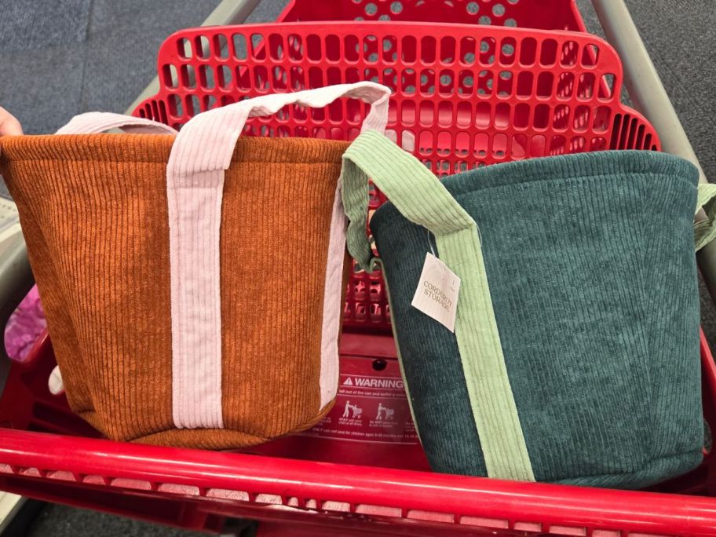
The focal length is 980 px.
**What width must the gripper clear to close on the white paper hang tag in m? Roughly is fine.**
0.03

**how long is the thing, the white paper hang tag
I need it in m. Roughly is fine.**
0.06

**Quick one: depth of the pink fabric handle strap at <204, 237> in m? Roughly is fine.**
0.72

